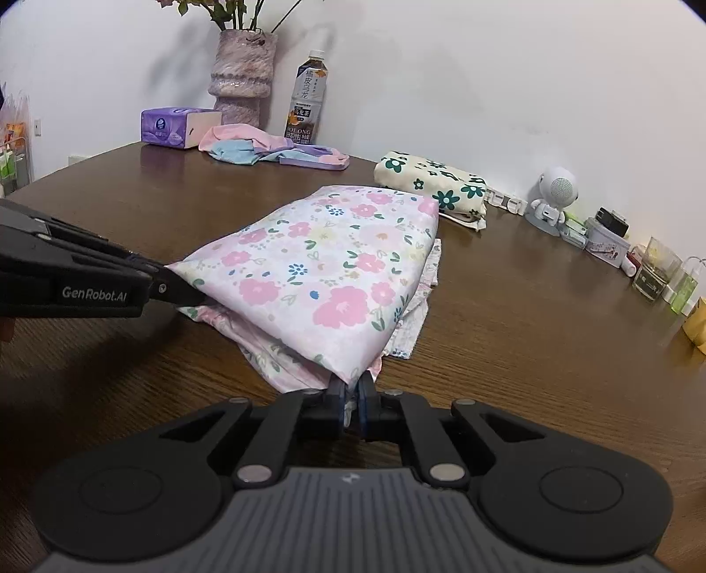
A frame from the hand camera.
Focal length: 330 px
How much distance separates the camera from the point at x=209, y=377?
Options: 6.3 inches | 2.8 inches | 4.2 inches | 9.5 inches
6.3 inches
Between the point at x=285, y=90 and the point at x=140, y=509, which is at greater depth?
Options: the point at x=285, y=90 | the point at x=140, y=509
the point at x=285, y=90
Find the depth of the point at x=523, y=174.
Options: 45.5 inches | 23.1 inches | 89.6 inches
23.1 inches
Quick one: depth of the point at x=314, y=401?
Options: 2.2 inches | 3.8 inches
3.8 inches
camera to the point at x=178, y=351 longer than camera to the point at x=195, y=180?
Options: No | Yes
No
